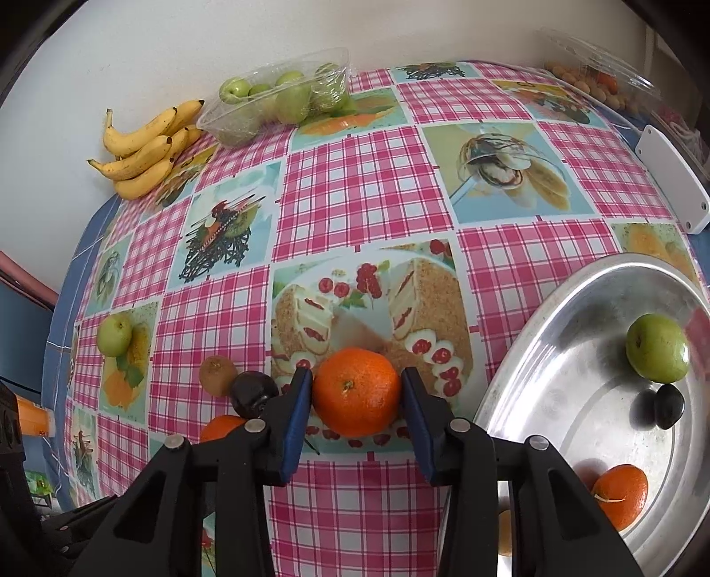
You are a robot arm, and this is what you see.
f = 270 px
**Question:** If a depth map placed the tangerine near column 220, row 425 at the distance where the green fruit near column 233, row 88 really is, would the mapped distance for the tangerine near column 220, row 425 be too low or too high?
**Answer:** too high

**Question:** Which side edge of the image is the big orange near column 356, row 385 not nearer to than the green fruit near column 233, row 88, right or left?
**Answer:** left

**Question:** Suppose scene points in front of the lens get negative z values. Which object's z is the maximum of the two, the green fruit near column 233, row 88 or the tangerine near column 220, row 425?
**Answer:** the tangerine

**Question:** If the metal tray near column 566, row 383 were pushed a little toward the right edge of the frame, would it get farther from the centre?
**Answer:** yes

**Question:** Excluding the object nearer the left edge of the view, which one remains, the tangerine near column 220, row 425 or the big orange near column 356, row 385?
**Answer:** the big orange

